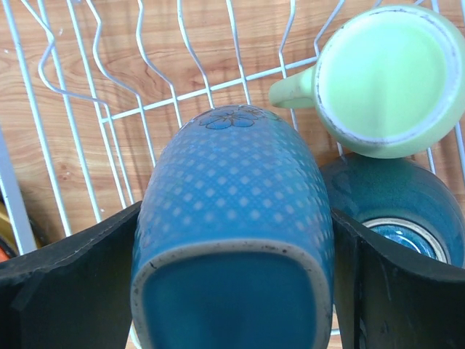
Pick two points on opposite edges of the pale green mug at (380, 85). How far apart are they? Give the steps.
Physical span ~ 6.3 cm
Opposite edges: (335, 32), (431, 145)
Apparent span = sqrt((431 - 335)**2 + (145 - 32)**2) = 148 px
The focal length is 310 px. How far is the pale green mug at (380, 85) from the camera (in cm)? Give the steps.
Distance = focal length * physical span / apparent span = 310 * 6.3 / 148 = 13.2 cm
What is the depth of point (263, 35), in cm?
26.2
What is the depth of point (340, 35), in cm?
13.5
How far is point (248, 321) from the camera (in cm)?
8.8
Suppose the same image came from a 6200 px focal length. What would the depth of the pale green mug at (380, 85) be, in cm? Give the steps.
Distance = focal length * physical span / apparent span = 6200 * 6.3 / 148 = 263.9 cm
